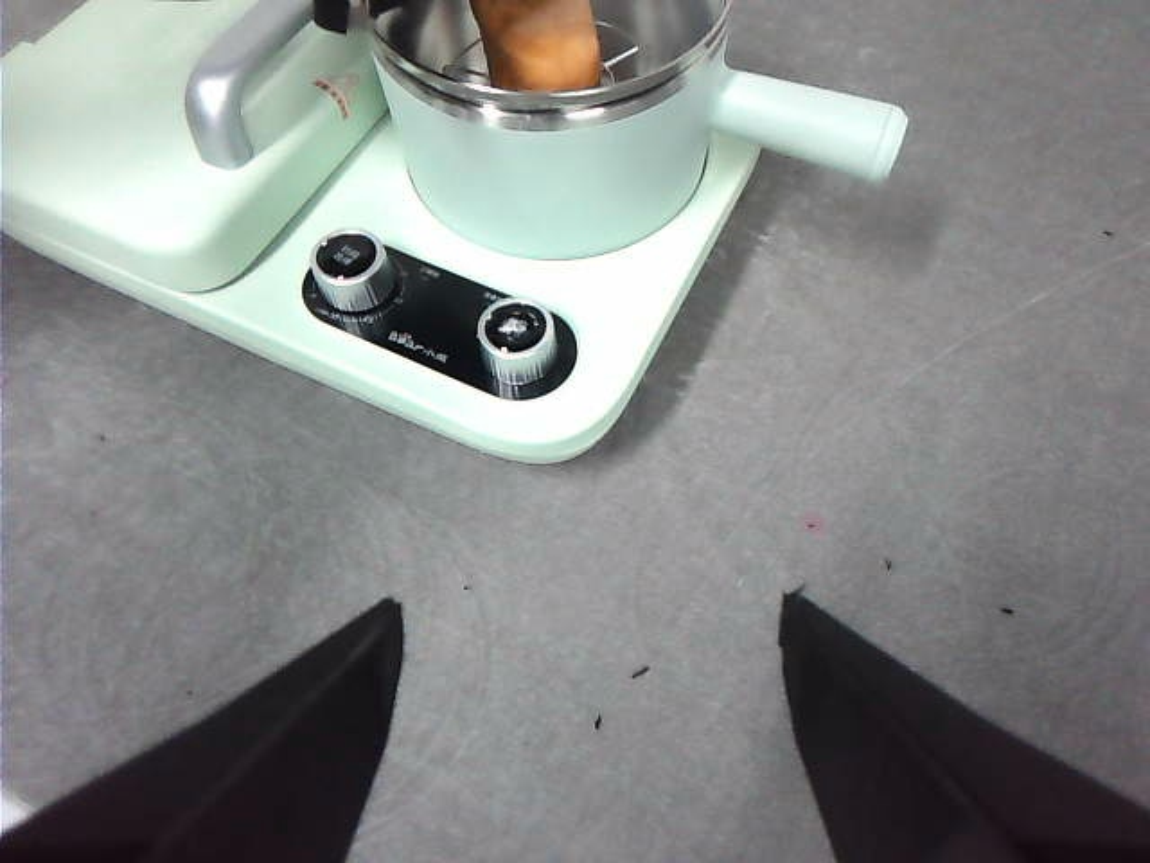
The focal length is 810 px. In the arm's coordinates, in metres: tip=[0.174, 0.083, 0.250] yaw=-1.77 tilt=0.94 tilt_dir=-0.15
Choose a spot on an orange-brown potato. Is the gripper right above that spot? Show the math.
Orange-brown potato: at (541, 44)
Where the gripper would land: (623, 823)
Error right in the image ≈ -0.027 m
Error up in the image ≈ 0.277 m
Image right, in the arm's axes = (cos(yaw), sin(yaw)) = (cos(-1.77), sin(-1.77)) = (-0.198, -0.980)
Image up, in the arm's axes = (-sin(yaw), cos(yaw)) = (0.980, -0.198)
Move = error right × image right + error up × image up = -0.027 × (-0.198, -0.980) + 0.277 × (0.980, -0.198) = (0.277, -0.028) m
New position = tip + move = (0.174, 0.083) + (0.277, -0.028) = (0.451, 0.055) m
Distance to move = √(0.277² + (-0.028)²) = 0.278 m
Lined up (within 0.02 m)? 0.278 ≥ 0.02, so no
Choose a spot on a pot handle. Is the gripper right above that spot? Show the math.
Pot handle: at (823, 126)
Where the gripper would land: (623, 823)
Error right in the image ≈ 0.089 m
Error up in the image ≈ 0.250 m
Image right, in the arm's axes = (cos(yaw), sin(yaw)) = (cos(-1.77), sin(-1.77)) = (-0.198, -0.980)
Image up, in the arm's axes = (-sin(yaw), cos(yaw)) = (0.980, -0.198)
Move = error right × image right + error up × image up = 0.089 × (-0.198, -0.980) + 0.250 × (0.980, -0.198) = (0.227, -0.137) m
New position = tip + move = (0.174, 0.083) + (0.227, -0.137) = (0.401, -0.054) m
Distance to move = √(0.227² + (-0.137)²) = 0.265 m
Lined up (within 0.02 m)? 0.265 ≥ 0.02, so no
